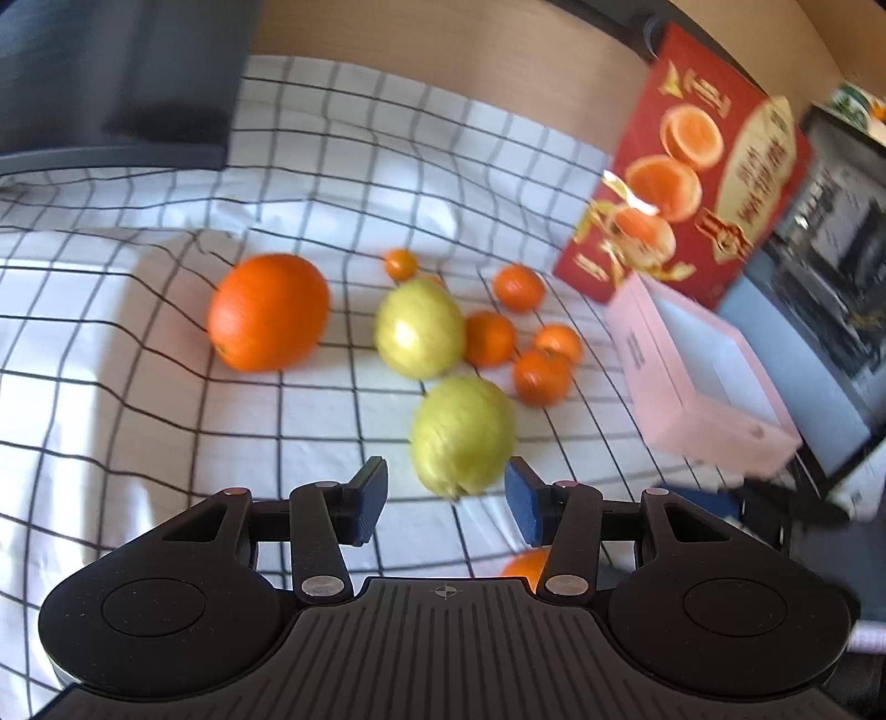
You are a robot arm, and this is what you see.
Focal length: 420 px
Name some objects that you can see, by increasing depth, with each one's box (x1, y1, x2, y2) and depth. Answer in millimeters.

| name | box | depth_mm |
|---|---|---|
| green pomelo | [410, 377, 516, 498] | 200 |
| large orange fruit | [207, 254, 329, 372] | 210 |
| green pomelo | [374, 278, 466, 380] | 254 |
| large orange fruit | [513, 348, 572, 407] | 291 |
| large orange fruit | [463, 311, 516, 368] | 300 |
| large orange fruit | [532, 324, 584, 365] | 320 |
| large orange fruit | [660, 104, 724, 172] | 339 |
| red cardboard box lid | [554, 25, 811, 308] | 353 |
| large orange fruit | [493, 264, 545, 313] | 369 |
| large orange fruit | [625, 155, 702, 223] | 378 |
| large orange fruit | [607, 204, 677, 270] | 420 |
| pink box | [606, 273, 802, 478] | 423 |

